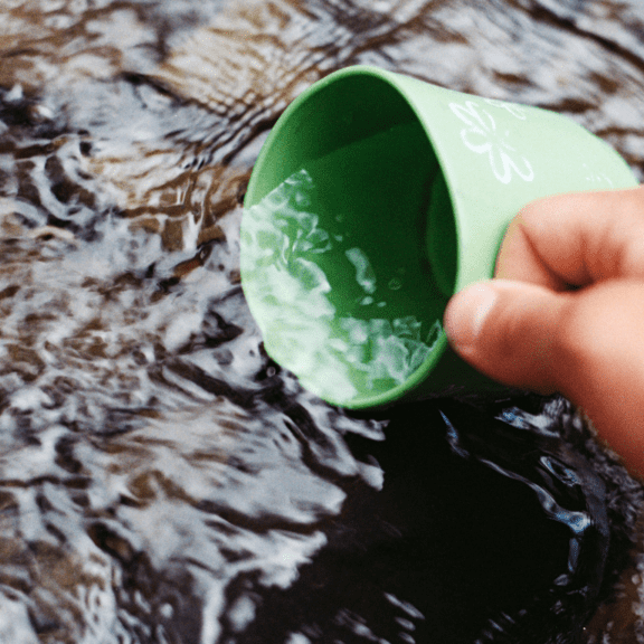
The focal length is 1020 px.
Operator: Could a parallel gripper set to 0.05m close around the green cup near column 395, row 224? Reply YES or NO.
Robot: NO
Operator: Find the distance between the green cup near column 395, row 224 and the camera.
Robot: around 0.307m
